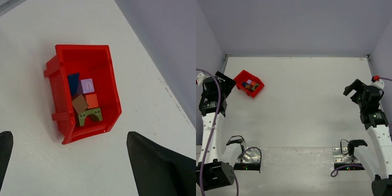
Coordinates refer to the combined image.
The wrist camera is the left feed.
Where does the red plastic bin at pixel (104, 67) sit laterally compared with the fingertips? Use a full sentence. Laterally, the red plastic bin at pixel (104, 67) lies away from the gripper tips by 0.067 metres right.
how much to nudge the hand left or right for the olive-green arch at pixel (90, 115)
Use a full sentence. The left/right gap between the gripper fingers and the olive-green arch at pixel (90, 115) measures 0.035 metres right.
Are the gripper fingertips closer than 0.4 metres to the orange-red block at pixel (92, 100)? Write 1 for yes and 0 for no. 1
How far is the brown block at pixel (80, 103) from the end of the gripper fingers? Use a full sentence. The gap from the gripper tips to the brown block at pixel (80, 103) is around 0.213 metres.
Is the gap between the fingertips and the lilac block at pixel (87, 85) smaller than 0.5 metres? Write 1 for yes and 0 for no. 1
remaining TCP advance to the dark blue wedge at pixel (73, 83)? Use a full sentence. The dark blue wedge at pixel (73, 83) lies ahead of the gripper tips, along the gripper axis, by 0.227 metres.
how much further forward from the fingertips to the olive-green arch at pixel (90, 115)
Use a full sentence. Looking down the gripper's axis, the fingertips are behind the olive-green arch at pixel (90, 115) by 0.190 metres.
